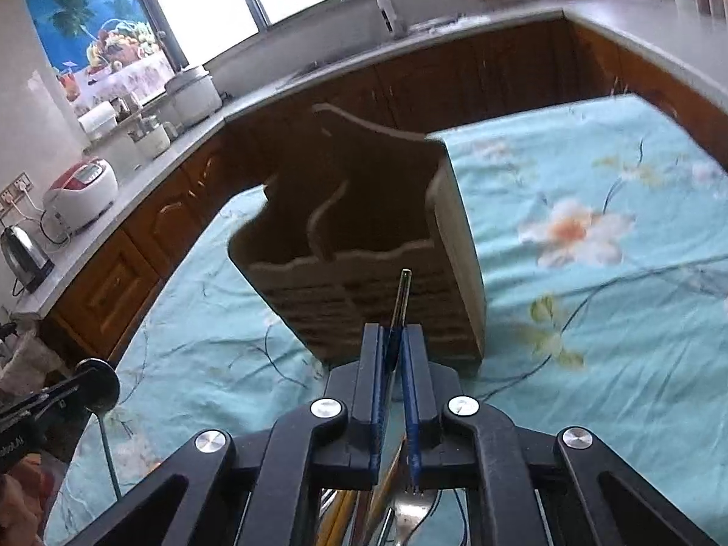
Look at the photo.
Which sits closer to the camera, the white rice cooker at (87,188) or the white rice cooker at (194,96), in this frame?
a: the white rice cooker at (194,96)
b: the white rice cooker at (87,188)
b
